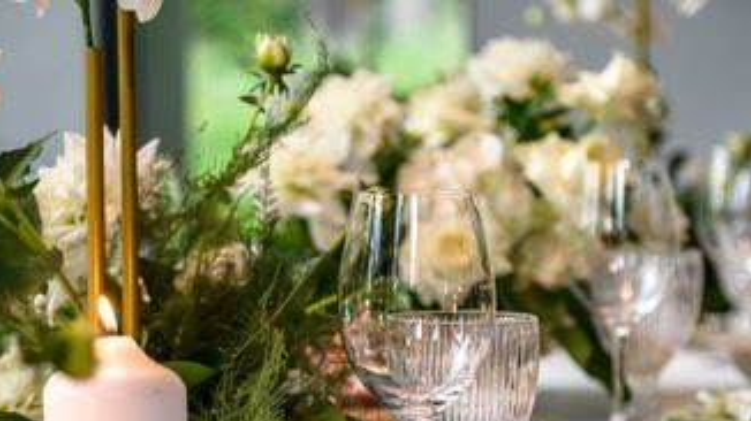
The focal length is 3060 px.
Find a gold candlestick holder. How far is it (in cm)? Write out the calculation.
Position in the image: (127, 169)
Edge pixels: (120, 8), (132, 337)
Span in the image = sqrt((132 - 120)**2 + (337 - 8)**2) = 329 px
Real span ~ 19.4 cm
Depth = focal length * real span / span in the image = 3060 * 19.4 / 329 = 180.4 cm
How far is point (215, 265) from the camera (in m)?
1.964
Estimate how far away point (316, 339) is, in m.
1.960
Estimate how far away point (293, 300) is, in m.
1.941
